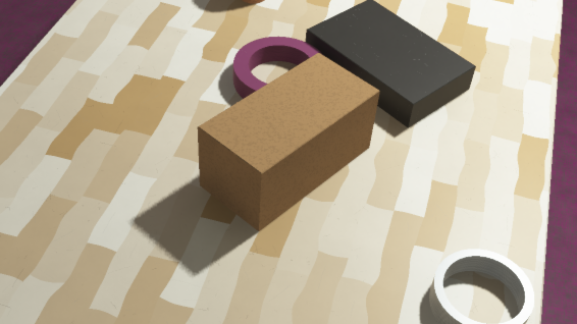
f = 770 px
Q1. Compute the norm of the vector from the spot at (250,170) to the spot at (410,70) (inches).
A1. approximately 11.0 in

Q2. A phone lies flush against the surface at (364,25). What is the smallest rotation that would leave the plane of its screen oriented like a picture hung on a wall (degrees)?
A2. approximately 90°

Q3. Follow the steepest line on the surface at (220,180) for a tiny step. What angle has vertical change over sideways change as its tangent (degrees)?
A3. approximately 90°

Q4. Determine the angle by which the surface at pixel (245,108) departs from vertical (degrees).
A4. approximately 90°

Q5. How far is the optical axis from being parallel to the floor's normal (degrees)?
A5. approximately 45°

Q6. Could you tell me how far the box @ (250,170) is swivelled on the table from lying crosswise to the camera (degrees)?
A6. approximately 47°

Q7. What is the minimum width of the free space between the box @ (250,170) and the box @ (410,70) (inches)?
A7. approximately 2.3 in

